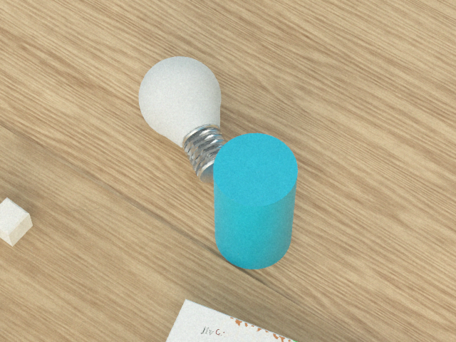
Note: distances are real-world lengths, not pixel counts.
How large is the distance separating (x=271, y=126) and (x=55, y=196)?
0.142 meters

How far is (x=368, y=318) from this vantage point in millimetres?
707

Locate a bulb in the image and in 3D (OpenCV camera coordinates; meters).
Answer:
(185, 110), at (-0.025, -0.036, 0.727)

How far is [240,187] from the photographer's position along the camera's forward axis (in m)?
0.659

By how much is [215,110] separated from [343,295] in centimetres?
13.4

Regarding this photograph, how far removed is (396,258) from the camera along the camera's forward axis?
72.5 centimetres

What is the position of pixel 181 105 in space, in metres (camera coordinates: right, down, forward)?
(-0.028, -0.039, 0.727)

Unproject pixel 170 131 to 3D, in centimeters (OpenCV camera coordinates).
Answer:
(-3.4, -2.4, 73.4)

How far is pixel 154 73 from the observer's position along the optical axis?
736 mm

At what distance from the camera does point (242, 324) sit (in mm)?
677

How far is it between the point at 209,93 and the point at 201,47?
7.5 centimetres

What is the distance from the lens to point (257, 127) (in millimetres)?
771

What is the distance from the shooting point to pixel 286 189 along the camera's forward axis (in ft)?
2.158

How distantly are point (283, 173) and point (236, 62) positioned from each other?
0.501ft

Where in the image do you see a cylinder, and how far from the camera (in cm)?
(254, 199), 65.5 cm

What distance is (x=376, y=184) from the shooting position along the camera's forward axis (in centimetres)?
75.0

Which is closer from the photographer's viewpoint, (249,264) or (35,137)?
(249,264)

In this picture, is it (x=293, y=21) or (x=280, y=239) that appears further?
(x=293, y=21)

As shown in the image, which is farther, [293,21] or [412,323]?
[293,21]
